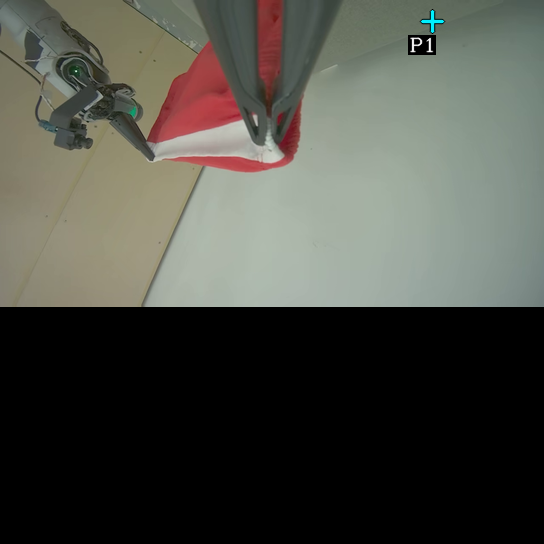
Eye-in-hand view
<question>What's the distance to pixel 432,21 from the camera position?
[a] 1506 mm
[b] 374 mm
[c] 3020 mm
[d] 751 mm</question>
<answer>b</answer>
